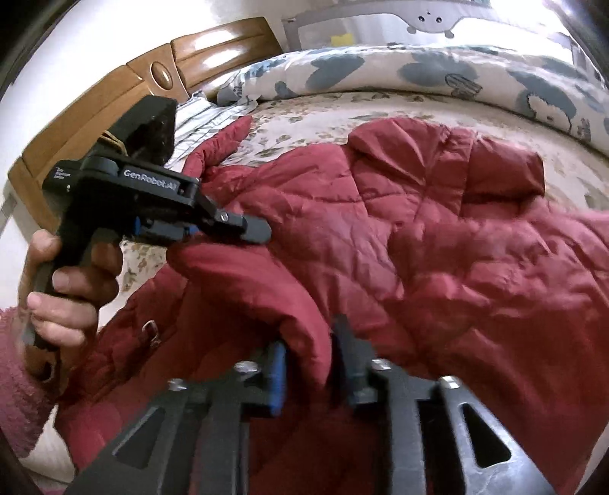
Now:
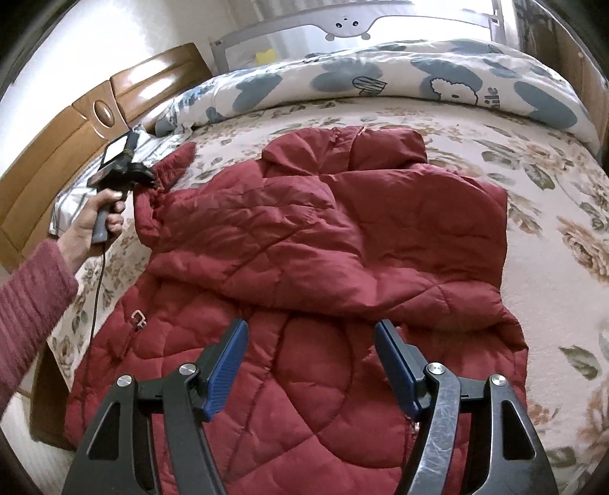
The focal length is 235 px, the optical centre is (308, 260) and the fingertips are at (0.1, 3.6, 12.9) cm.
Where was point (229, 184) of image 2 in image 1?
[303, 168]
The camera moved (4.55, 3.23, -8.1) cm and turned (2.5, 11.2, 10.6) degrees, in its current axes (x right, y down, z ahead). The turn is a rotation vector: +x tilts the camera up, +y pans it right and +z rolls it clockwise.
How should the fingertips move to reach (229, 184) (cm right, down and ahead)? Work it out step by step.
Same point in image 1: (303, 168)
Lens distortion: too large to triangulate
Depth ≈ 31.4 cm
Right of the camera ≈ -11.5 cm
Down from the camera ≈ -11.1 cm
From the fingertips = (right, down, depth) − fingertips = (-11.5, -11.1, 31.4) − (0.1, 3.6, 12.9) = (-11.6, -14.7, 18.5) cm
Would closing now pinch that exact spot? no
